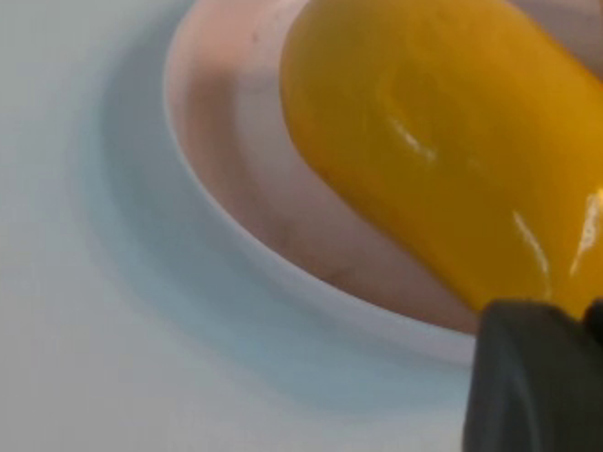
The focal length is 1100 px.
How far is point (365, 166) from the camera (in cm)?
25.8
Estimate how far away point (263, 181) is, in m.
0.308
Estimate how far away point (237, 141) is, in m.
0.320
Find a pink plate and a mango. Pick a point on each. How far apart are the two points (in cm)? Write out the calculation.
Pink plate: pixel (283, 215), depth ≈ 29.9 cm
Mango: pixel (461, 130), depth ≈ 24.2 cm
Difference in the image plane ≈ 3.9 cm
Depth difference = 29.9 - 24.2 = 5.7 cm
Straight-line distance = √(difference in the image plane² + depth difference²) = √(3.9² + 5.7²) = 6.9 cm
